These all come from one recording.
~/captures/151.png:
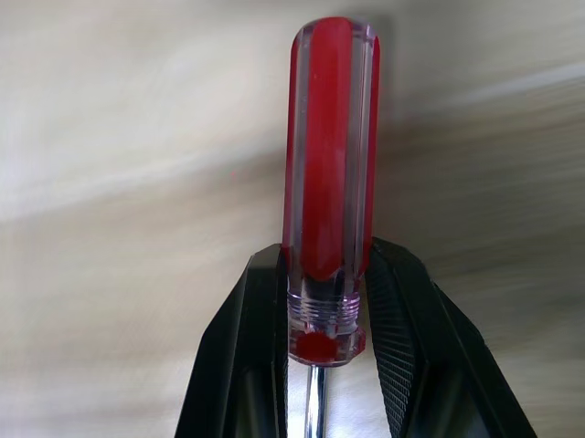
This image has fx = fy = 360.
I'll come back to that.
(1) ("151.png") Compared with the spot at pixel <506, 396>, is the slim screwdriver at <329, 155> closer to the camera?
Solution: no
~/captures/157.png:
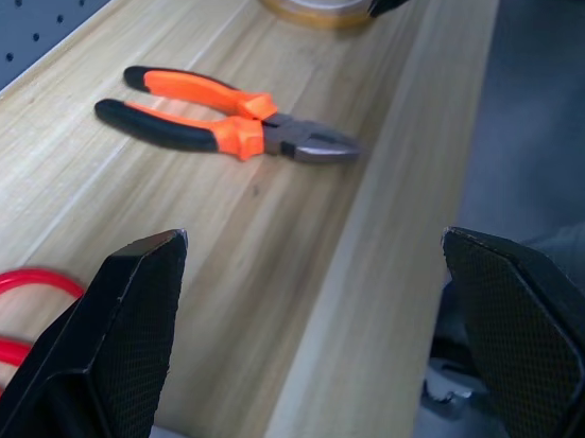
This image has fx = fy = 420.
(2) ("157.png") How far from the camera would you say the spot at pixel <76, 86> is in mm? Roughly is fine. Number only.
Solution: 272
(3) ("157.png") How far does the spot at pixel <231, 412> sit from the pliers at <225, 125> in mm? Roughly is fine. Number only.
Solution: 143
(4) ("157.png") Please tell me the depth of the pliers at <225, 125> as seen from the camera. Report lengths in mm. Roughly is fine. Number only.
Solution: 228
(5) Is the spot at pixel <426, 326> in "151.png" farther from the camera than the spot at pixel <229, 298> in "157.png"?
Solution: no
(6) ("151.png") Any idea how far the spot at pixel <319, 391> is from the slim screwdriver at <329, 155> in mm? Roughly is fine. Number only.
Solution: 69
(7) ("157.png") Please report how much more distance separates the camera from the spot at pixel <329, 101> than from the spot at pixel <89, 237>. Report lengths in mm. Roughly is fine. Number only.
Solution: 61
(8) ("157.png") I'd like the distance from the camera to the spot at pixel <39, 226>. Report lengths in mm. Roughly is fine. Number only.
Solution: 212
